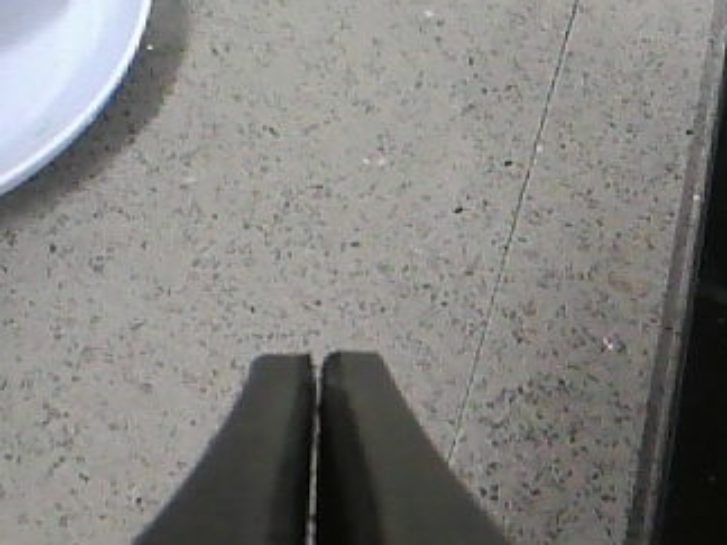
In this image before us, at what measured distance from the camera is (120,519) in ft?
1.001

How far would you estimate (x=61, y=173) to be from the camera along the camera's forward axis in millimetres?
352

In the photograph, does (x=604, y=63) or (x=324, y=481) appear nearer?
(x=324, y=481)

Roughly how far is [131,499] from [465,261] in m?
0.127

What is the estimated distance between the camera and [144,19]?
37.4 centimetres

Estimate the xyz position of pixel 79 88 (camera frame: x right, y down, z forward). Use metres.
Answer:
(-0.094, -0.061, 0.364)

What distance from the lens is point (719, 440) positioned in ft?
1.103

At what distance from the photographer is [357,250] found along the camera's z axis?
355 millimetres

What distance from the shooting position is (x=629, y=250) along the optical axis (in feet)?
1.233

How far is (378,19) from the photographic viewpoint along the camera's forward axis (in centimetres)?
41.3

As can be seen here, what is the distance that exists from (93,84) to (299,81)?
7.2cm

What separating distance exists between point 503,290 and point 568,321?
2.2cm

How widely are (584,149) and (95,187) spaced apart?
0.171 meters

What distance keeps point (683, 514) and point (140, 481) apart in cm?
14.9

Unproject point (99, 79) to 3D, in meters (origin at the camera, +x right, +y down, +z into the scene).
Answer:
(-0.088, -0.064, 0.363)

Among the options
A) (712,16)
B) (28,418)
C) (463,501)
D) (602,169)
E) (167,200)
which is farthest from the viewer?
(712,16)

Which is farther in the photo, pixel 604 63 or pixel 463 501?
pixel 604 63

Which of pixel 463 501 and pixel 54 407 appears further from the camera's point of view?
pixel 54 407

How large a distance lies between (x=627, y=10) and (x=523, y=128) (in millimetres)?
85

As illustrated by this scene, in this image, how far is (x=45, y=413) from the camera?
1.021 ft

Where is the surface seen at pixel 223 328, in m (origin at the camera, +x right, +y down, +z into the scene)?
(-0.042, 0.017, 0.333)

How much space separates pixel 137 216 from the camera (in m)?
0.347

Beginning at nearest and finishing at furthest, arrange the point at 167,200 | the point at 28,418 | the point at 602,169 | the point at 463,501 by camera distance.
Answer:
the point at 463,501 < the point at 28,418 < the point at 167,200 < the point at 602,169
